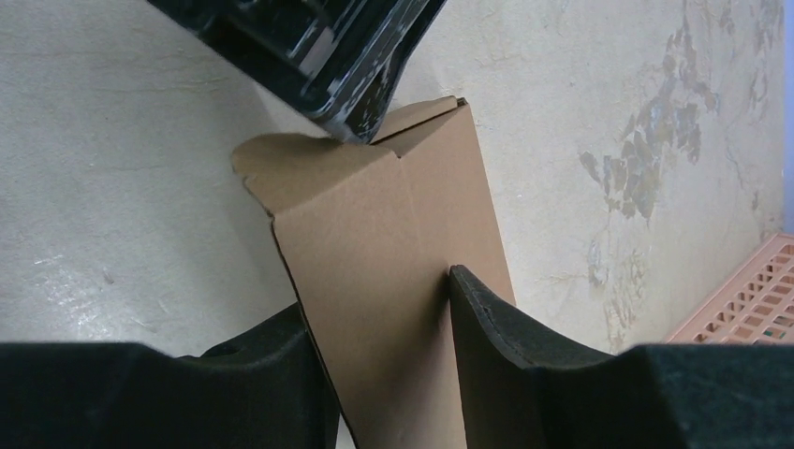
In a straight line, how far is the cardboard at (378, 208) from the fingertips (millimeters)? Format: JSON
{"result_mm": 44}
